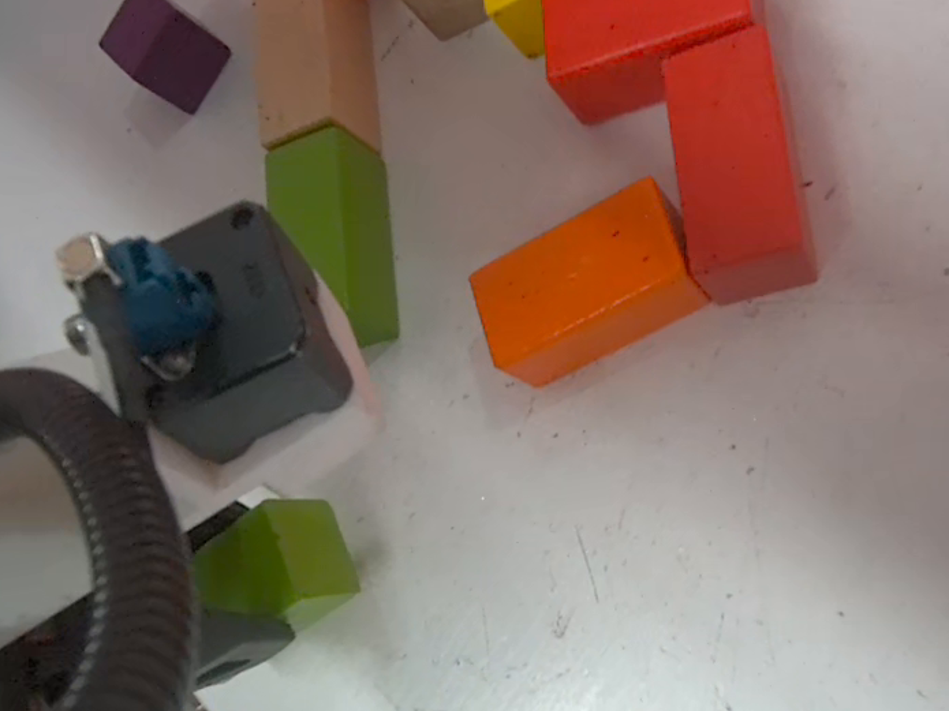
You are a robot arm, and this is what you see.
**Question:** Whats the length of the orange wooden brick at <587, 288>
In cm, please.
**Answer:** 6.0 centimetres

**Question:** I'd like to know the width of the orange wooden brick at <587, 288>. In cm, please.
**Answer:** 3.7 centimetres

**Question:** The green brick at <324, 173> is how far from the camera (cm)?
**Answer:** 29.6 centimetres

